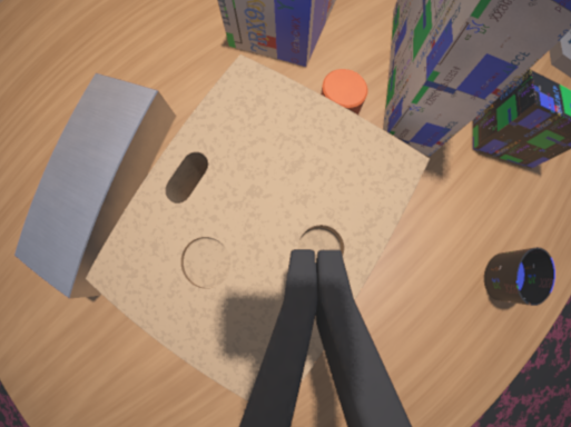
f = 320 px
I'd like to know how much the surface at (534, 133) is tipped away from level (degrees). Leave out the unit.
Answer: 90
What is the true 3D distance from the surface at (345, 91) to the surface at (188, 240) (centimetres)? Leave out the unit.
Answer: 13.5
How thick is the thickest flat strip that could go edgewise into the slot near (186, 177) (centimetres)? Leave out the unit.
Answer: 1.6
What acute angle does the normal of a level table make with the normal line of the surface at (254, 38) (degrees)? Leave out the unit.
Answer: 90
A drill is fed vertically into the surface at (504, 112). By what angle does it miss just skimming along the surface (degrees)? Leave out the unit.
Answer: 0
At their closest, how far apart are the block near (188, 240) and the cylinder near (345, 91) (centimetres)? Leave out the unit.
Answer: 0.9
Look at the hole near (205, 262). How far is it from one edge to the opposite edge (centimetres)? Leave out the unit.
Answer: 2.7
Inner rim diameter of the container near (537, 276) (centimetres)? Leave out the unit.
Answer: 3.7
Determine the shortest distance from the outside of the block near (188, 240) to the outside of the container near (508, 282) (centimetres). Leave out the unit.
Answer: 8.9
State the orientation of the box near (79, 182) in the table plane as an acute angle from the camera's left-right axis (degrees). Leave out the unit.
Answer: 69
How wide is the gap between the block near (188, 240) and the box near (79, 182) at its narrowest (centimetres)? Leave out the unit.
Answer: 1.2
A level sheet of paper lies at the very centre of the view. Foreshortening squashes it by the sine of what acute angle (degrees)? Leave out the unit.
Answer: 81
